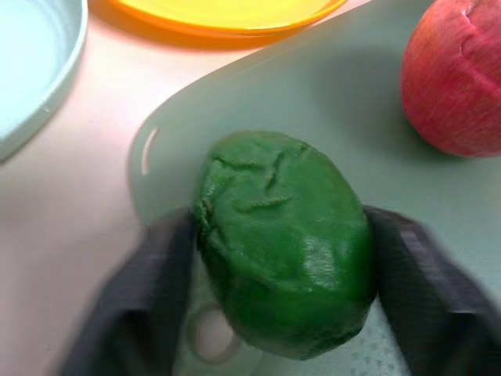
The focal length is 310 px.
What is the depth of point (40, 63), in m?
0.15
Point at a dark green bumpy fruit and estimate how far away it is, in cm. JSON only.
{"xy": [286, 239], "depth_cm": 7.6}
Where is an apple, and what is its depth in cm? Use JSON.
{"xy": [451, 70], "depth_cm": 11.4}
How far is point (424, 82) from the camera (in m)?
0.12
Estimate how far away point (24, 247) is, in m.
0.11
